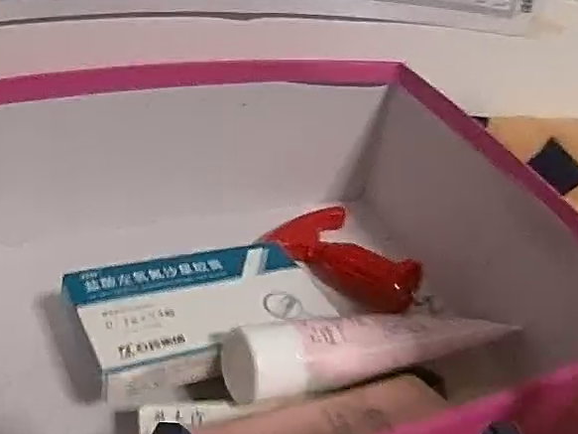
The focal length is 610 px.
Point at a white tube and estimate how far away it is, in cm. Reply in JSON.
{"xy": [271, 361], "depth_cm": 23.1}
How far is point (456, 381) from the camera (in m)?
0.310
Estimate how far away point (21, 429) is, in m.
0.240
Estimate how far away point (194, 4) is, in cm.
32.7
